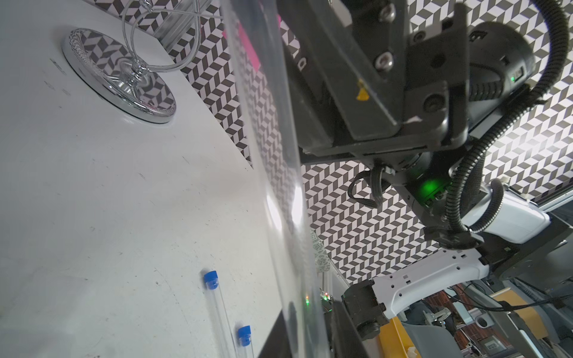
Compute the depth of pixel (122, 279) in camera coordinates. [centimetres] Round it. Estimated at 19 centimetres.
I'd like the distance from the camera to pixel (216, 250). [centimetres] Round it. Pixel (216, 250) sits about 31 centimetres away.
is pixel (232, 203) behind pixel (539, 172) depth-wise no
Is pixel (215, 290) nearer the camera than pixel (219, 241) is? yes
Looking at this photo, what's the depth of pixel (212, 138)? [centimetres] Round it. Somewhere near 48 centimetres.
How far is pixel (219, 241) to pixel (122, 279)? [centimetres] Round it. My estimate is 14 centimetres.
